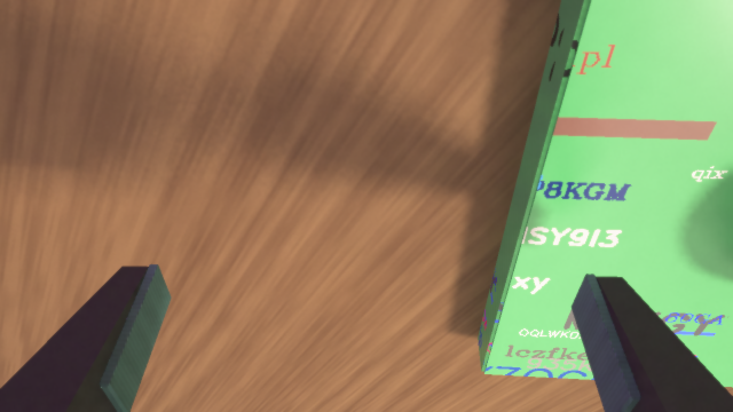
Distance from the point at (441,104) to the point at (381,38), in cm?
2.3
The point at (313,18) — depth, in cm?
11.8
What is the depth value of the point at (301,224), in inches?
6.4
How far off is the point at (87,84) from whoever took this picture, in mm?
134
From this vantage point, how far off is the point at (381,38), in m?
0.121
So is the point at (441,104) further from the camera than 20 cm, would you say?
no
